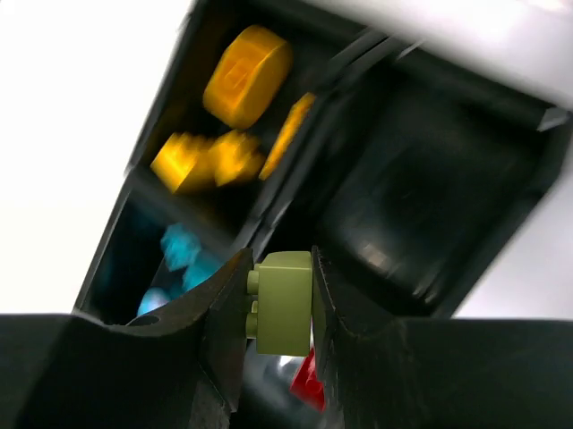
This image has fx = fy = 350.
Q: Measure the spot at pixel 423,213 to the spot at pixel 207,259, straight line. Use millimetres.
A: 177 millimetres
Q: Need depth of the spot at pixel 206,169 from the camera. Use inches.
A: 10.8 inches
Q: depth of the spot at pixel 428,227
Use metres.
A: 0.254 metres
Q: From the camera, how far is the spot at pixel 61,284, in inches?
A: 16.7 inches
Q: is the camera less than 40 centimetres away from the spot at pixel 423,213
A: Yes
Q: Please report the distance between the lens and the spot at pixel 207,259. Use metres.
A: 0.297 metres
